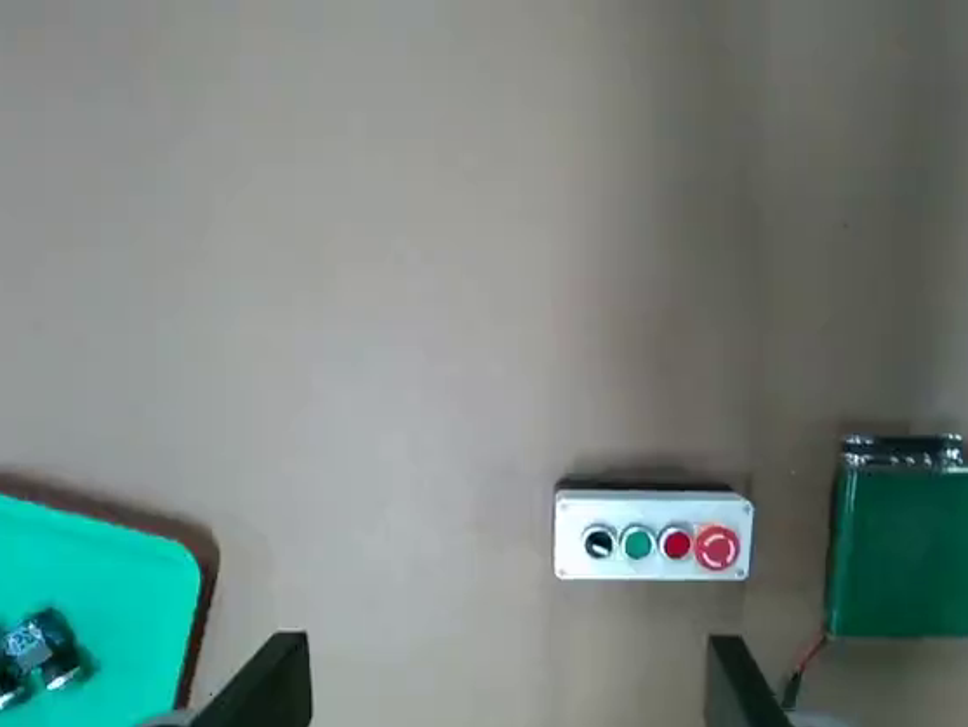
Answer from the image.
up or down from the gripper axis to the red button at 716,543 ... down
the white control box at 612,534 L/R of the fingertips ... right
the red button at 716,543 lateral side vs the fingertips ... right
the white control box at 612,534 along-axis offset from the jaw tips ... 41.1 centimeters
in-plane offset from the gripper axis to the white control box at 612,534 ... 5.6 centimeters to the right, 9.3 centimeters down
